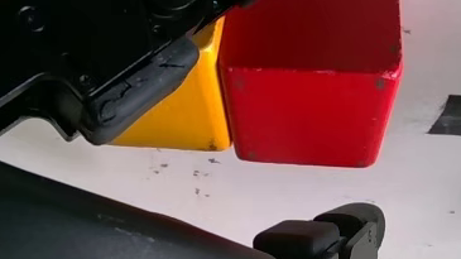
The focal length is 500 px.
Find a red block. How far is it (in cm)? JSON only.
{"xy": [315, 75], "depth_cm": 12.8}
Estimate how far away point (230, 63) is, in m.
0.130
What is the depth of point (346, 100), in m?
0.134
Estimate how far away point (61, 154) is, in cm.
27.9
